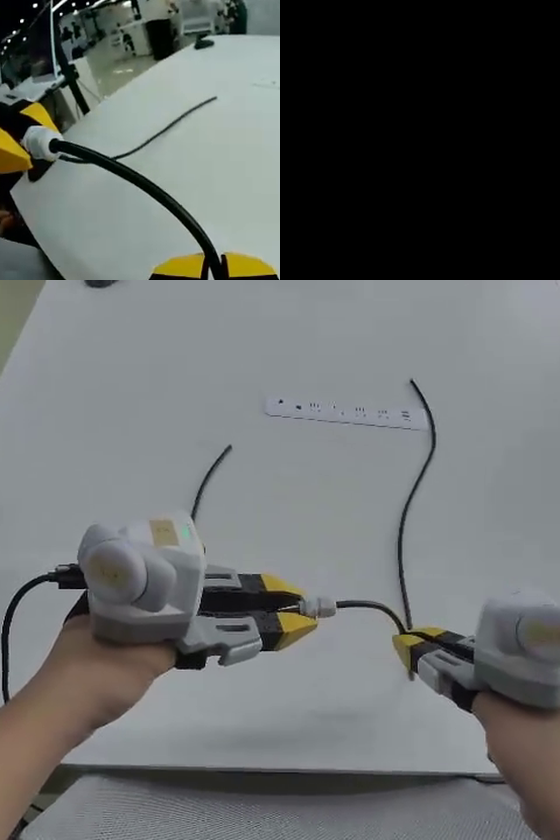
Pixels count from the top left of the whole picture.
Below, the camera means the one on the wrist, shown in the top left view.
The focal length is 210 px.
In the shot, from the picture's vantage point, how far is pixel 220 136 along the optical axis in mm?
372

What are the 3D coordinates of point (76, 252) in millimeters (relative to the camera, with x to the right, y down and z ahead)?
(-110, 166, 291)

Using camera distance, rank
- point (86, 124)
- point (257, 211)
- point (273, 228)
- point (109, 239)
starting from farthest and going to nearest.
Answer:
point (86, 124)
point (109, 239)
point (257, 211)
point (273, 228)

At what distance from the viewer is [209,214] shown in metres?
0.26

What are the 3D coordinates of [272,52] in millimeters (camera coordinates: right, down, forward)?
(471, -342, 645)

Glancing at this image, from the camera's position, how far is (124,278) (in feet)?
0.76

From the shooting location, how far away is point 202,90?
54.6cm

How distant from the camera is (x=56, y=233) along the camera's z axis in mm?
338

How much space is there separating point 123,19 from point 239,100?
5610 mm

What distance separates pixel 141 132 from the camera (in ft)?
1.58

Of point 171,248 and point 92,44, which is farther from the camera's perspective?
point 92,44

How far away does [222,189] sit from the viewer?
0.920 ft

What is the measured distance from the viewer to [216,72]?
619 mm

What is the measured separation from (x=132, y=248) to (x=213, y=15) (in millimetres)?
3176

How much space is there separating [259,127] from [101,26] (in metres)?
5.89

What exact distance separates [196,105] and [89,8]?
5.99 metres
